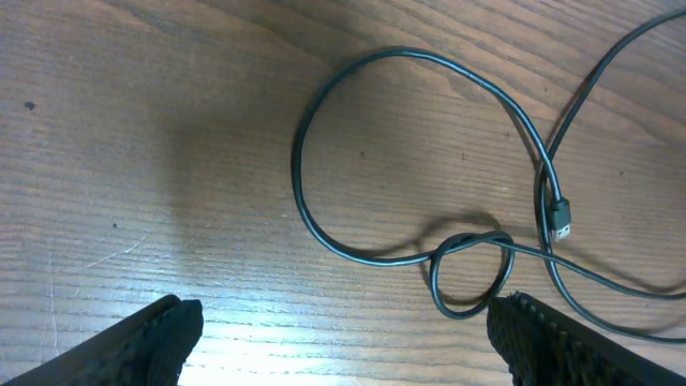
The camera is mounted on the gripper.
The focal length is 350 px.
the spot at pixel 384,239 vs the spot at pixel 154,46, which is further away
Answer in JSON.
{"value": "spot at pixel 384,239"}
Any idea how far the spot at pixel 140,21 is from the spot at pixel 104,154 in meters? Roughly is fine. Answer in JSON.
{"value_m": 0.07}
How far apart are the spot at pixel 78,352 and the spot at pixel 384,239 in real space, point to point in meters? Roughly is fine. Answer in JSON.
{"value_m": 0.16}
please estimate depth for the spot at pixel 78,352
Measure in meters. Roughly is fine. Answer in JSON.
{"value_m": 0.06}
camera to the spot at pixel 300,240 distance pls
Measure in meters. Roughly is fine. Answer in JSON.
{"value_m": 0.19}
dist the spot at pixel 39,79 to the spot at pixel 154,46 in meters? Roughly is fine. Answer in JSON.
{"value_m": 0.05}
